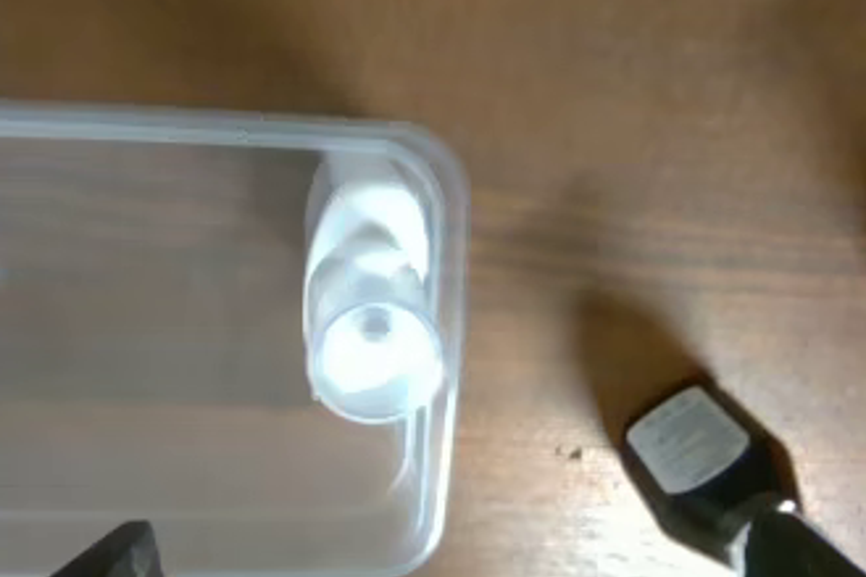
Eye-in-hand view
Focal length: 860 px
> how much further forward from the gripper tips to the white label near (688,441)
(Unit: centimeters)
19.0 cm
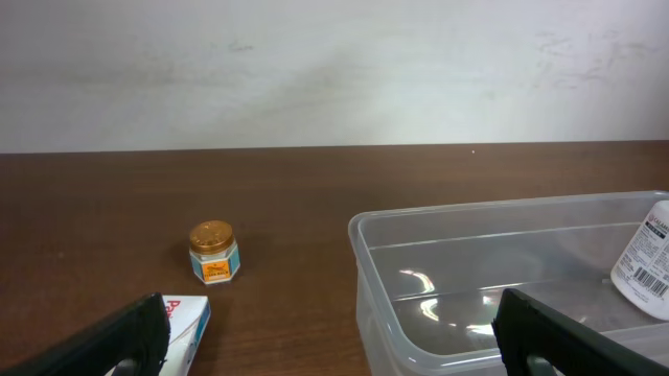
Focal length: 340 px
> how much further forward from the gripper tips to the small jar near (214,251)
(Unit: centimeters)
17.8 cm
